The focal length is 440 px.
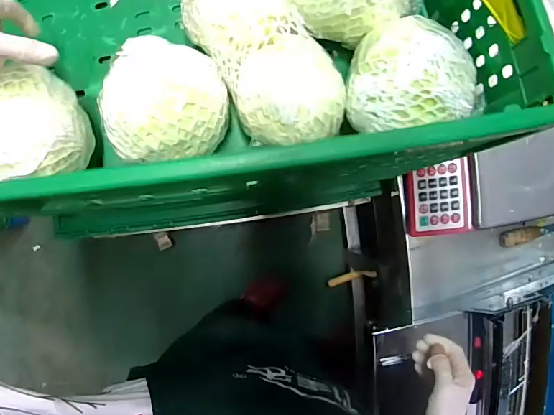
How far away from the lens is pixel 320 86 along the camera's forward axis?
350 mm

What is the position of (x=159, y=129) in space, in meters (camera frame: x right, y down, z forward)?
(-0.093, -0.062, 0.337)

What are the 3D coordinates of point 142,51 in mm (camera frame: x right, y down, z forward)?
(-110, -131, 343)

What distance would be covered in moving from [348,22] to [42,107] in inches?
10.86

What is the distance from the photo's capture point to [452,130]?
0.792 ft

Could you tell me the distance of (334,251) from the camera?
55.13 inches

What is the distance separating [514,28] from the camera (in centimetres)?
28.1

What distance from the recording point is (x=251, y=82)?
350 millimetres

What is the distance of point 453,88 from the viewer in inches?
12.89

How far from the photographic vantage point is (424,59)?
32.2 cm

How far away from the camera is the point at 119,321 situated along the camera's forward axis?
4.681ft

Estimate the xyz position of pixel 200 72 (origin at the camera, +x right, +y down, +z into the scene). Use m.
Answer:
(-0.061, -0.112, 0.352)

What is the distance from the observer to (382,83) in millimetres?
339
